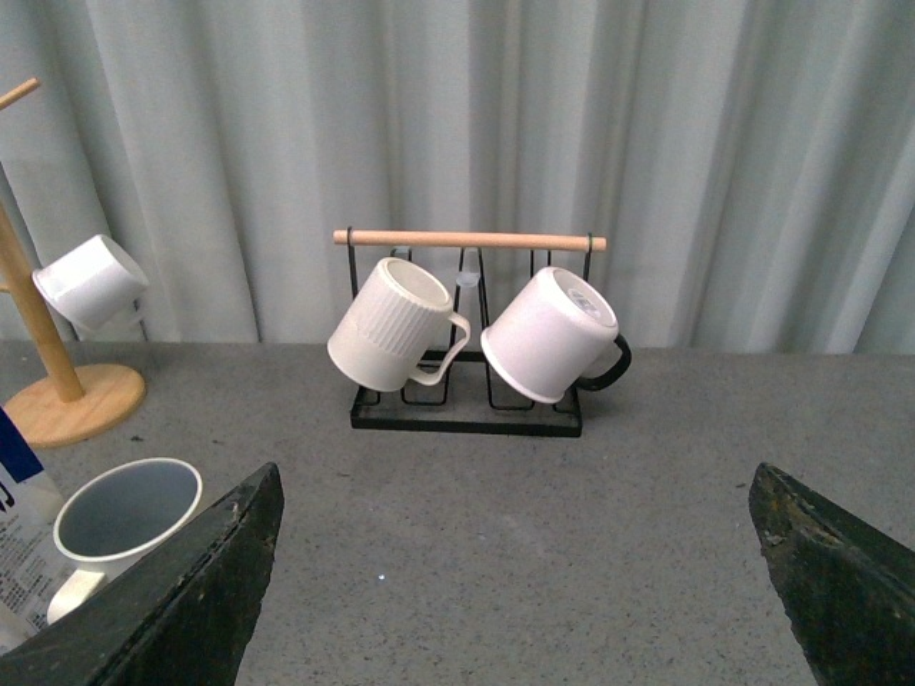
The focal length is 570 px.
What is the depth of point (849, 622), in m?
0.077
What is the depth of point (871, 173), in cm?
60.4
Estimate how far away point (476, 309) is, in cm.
54.9
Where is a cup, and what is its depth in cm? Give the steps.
Pixel: (402, 307)
Endpoints: (366, 387), (437, 280)
Size in the image = √((437 - 366)² + (387 - 280)²) = 128 px
True size ≈ 11.6 cm
Depth = focal length · true size / size in the image = 570 · 11.6 / 128 = 51.7 cm
